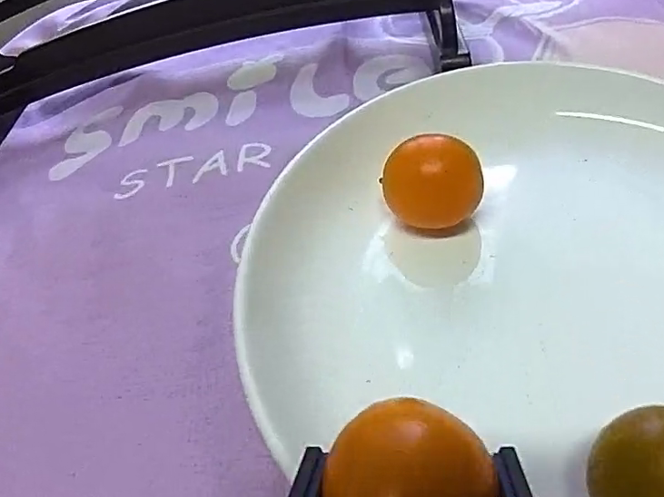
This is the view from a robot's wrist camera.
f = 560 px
Question: Can I get the width of the small orange, in mm?
Answer: The small orange: about 40 mm.

Question: quick check: the orange fruit at (408,488) or the white plate closer to cam?
Answer: The orange fruit is closest.

Question: Please tell me whether the yellow-green fruit at (657,471) or the purple tablecloth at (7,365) is farther from the camera.
Answer: The more distant is the purple tablecloth.

